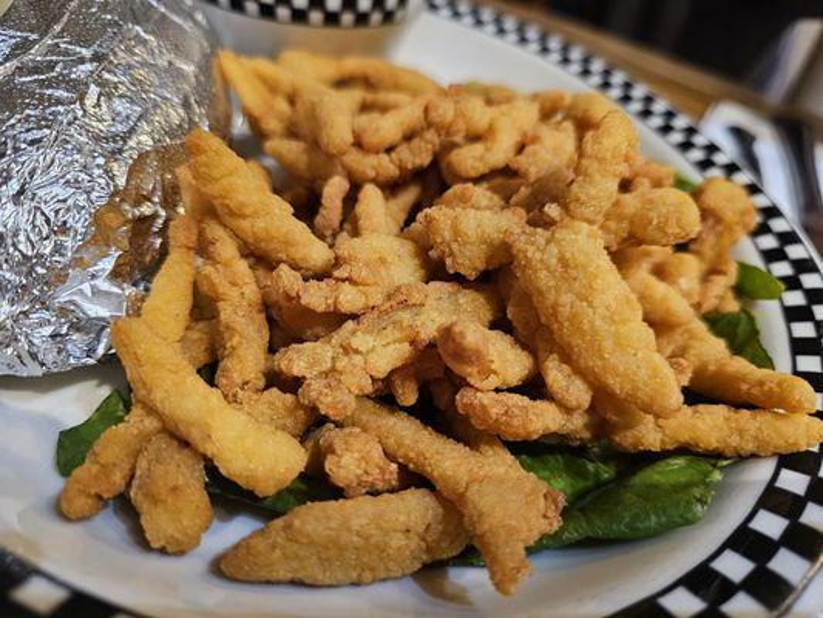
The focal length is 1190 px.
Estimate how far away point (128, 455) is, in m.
0.267
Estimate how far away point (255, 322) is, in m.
0.289
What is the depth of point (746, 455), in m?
0.290
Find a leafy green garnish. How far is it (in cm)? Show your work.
Location: (641, 502)
Opposite edges: (531, 547), (720, 473)
Size in the image = sqrt((720 - 531)^2 + (547 - 473)^2) = 203 px
Physical size ≈ 4.8 cm
Distance from the camera = focal length * physical size / size in the image = 1190 * 4.8 / 203 = 28.1 cm
